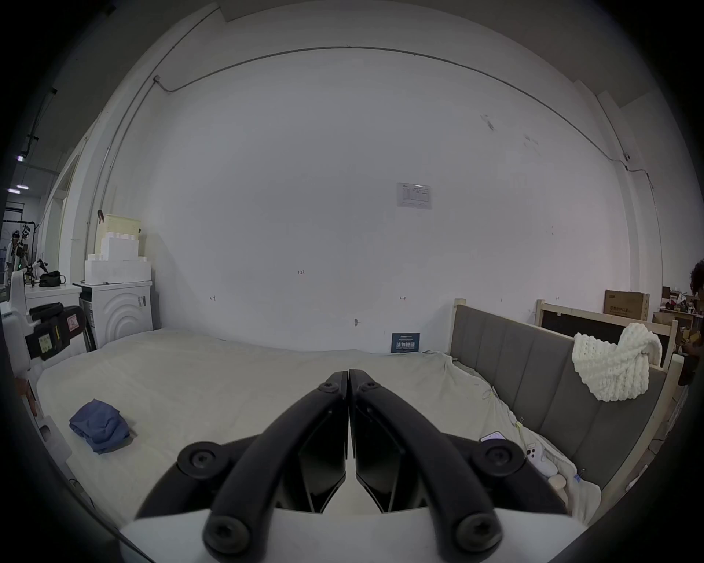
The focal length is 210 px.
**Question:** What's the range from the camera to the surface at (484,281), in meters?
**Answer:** Maybe 1.218 m.

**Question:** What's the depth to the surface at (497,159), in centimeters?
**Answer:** Roughly 117.9 cm.

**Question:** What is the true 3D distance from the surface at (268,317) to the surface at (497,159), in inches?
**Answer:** My estimate is 80.0 in.

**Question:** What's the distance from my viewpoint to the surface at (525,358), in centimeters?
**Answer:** 50.3 cm or so.

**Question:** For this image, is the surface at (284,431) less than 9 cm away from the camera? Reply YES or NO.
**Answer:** YES

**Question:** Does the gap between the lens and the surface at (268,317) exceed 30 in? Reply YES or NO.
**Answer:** YES

